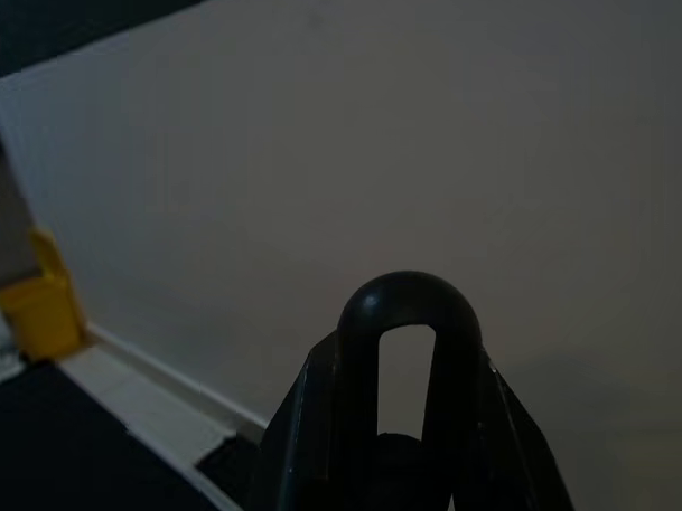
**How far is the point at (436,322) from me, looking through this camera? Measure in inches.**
3.0 inches.

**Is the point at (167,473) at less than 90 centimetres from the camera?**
No.

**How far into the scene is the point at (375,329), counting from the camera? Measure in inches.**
3.1 inches.

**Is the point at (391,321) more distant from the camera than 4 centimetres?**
Yes.

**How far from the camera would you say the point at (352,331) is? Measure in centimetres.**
8.0 centimetres.

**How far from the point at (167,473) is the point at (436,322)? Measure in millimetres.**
1233 millimetres.

